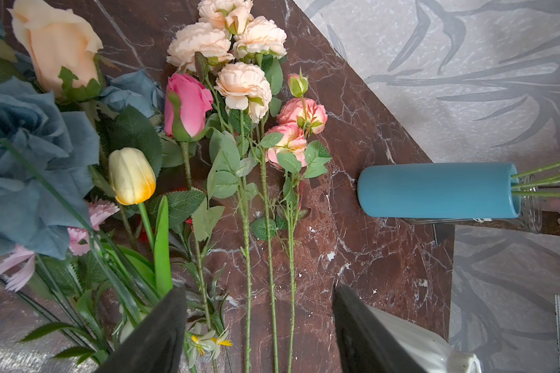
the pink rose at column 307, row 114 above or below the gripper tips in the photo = above
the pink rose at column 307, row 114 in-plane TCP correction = right: 0.07 meters, up: 0.01 meters
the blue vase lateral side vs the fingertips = right
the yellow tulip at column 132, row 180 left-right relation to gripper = left
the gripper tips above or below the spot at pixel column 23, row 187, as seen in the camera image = below
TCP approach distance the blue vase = 0.25 meters
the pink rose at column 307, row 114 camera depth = 0.34 meters
